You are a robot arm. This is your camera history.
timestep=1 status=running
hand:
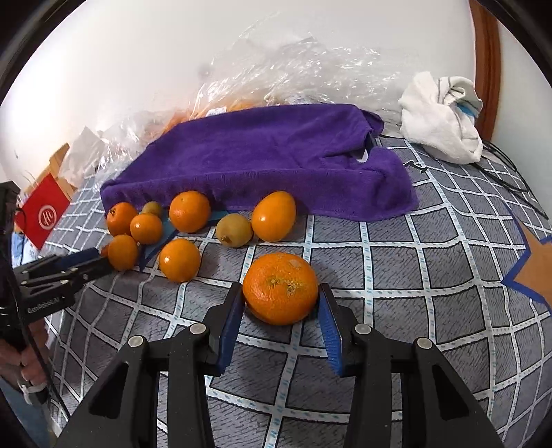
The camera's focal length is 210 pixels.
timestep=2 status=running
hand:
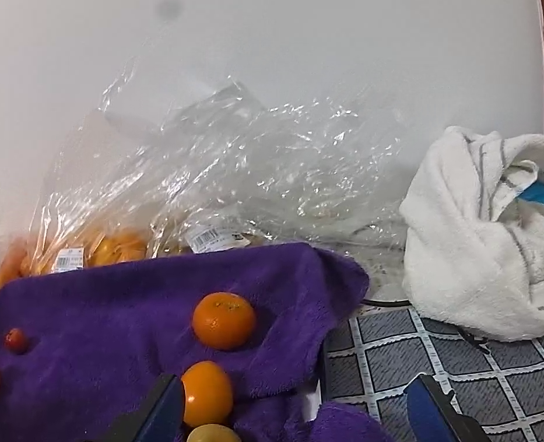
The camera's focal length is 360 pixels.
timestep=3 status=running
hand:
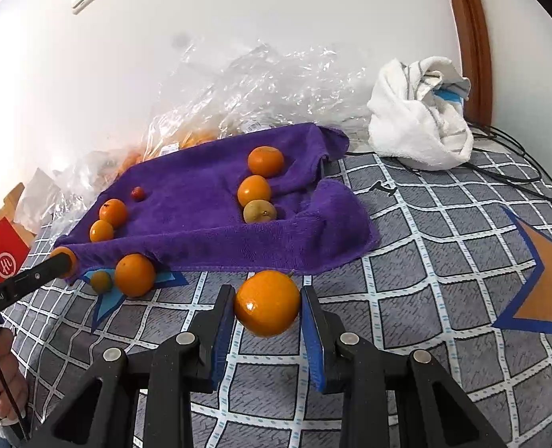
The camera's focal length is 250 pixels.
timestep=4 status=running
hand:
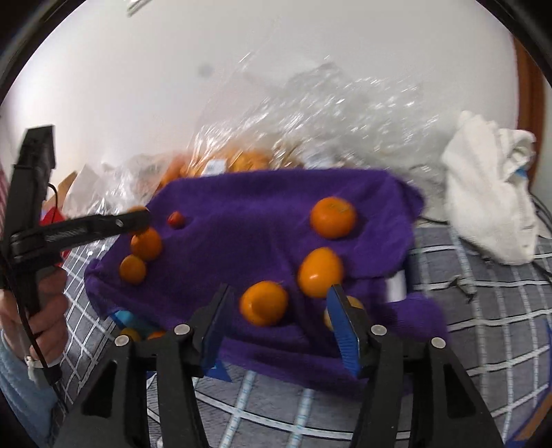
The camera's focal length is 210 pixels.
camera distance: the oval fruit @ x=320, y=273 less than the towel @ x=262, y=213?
Yes
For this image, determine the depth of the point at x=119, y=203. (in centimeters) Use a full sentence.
In this image, the depth of the point at x=119, y=203 is roughly 32.7 centimetres.
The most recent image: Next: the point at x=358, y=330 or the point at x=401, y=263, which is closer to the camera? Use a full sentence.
Of the point at x=358, y=330 and the point at x=401, y=263, the camera is closer to the point at x=358, y=330.
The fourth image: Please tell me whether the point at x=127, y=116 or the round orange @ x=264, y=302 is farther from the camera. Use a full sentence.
When the point at x=127, y=116 and the round orange @ x=264, y=302 are compared by camera distance, the farther is the point at x=127, y=116.
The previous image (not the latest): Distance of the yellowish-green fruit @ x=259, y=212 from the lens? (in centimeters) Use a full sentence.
From where the picture was taken, the yellowish-green fruit @ x=259, y=212 is about 20.0 centimetres away.
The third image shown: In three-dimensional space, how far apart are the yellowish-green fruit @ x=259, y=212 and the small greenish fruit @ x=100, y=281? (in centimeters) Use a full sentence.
A string stretched from the yellowish-green fruit @ x=259, y=212 to the small greenish fruit @ x=100, y=281 would measure 17.5 centimetres.
